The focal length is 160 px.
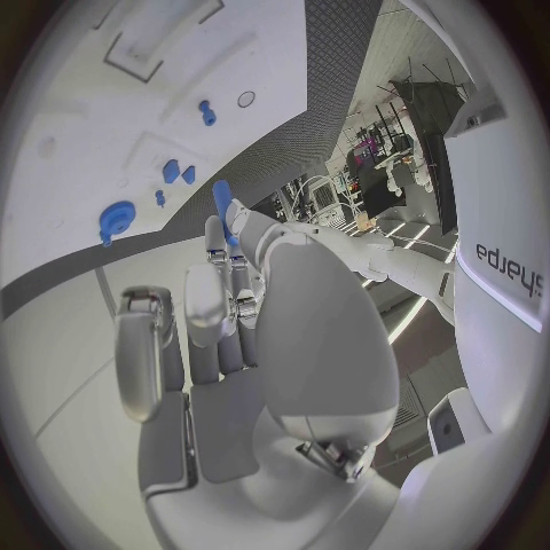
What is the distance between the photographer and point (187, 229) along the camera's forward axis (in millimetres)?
490

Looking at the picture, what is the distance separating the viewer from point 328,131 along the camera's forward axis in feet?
0.991

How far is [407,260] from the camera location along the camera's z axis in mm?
316

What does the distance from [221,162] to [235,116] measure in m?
0.099

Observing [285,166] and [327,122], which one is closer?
[327,122]

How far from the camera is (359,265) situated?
0.390 m

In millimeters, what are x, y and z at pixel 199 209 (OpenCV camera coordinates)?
(-196, -148, 394)

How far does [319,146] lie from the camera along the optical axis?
1.216 ft

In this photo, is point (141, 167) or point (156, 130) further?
point (141, 167)

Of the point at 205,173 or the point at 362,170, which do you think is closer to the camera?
the point at 205,173

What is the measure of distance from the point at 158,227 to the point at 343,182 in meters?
3.158

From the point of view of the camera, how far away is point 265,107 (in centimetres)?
16.2

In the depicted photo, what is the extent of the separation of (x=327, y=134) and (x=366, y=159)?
6.600 ft

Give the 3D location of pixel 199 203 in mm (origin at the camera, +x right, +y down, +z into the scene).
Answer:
(-181, -148, 361)

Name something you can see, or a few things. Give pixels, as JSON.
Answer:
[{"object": "small blue peg", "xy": [222, 209]}]

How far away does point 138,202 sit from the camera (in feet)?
0.618

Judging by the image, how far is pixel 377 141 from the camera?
1.505 metres

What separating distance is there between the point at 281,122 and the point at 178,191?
0.211 meters
